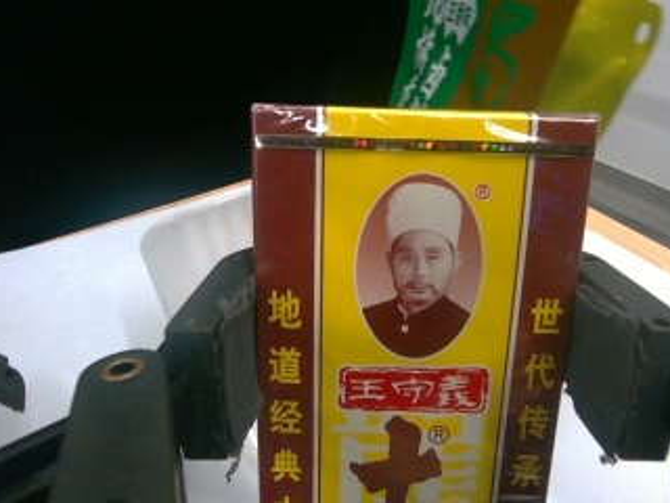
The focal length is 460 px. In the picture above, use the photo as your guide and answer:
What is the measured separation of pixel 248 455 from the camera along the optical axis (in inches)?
9.87

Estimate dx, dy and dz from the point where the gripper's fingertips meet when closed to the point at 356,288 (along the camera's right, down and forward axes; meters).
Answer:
(-0.012, 0.000, -0.030)

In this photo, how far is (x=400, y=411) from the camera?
0.282ft

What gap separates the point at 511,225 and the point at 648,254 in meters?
0.406

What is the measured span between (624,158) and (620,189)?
0.117 metres

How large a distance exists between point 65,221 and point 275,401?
1.239 metres

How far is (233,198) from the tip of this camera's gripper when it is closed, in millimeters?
199

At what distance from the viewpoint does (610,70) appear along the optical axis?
16.8 centimetres

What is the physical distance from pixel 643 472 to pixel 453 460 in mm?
214

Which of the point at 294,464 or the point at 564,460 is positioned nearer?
the point at 294,464

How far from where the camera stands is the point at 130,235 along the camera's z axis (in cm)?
42.0

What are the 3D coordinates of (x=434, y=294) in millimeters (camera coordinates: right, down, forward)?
(18, 8, 81)

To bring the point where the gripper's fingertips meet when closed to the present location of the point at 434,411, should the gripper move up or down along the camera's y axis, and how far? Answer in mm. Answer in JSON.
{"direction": "down", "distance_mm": 24}

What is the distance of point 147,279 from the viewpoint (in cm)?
37.1

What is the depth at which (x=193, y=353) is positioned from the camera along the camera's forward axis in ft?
0.226

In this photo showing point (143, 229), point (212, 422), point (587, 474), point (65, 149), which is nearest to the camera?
point (212, 422)

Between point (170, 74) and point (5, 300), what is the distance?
2.560 feet

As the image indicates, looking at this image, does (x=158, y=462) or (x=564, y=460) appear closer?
(x=158, y=462)

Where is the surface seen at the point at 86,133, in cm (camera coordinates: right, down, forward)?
(-54.2, -26.0, 103.3)

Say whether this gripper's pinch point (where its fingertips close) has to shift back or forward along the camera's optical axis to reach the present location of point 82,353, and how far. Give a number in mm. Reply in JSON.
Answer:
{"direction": "forward", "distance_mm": 205}

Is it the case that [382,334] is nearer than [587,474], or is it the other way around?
[382,334]

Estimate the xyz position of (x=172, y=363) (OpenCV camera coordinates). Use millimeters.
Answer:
(-24, 17, 70)

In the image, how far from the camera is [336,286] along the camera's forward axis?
8.2 cm

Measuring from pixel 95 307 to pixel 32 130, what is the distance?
0.824 meters

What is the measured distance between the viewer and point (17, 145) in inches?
38.70

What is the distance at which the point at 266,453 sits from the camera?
0.089 m

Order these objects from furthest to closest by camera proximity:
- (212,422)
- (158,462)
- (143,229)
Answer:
(143,229), (212,422), (158,462)
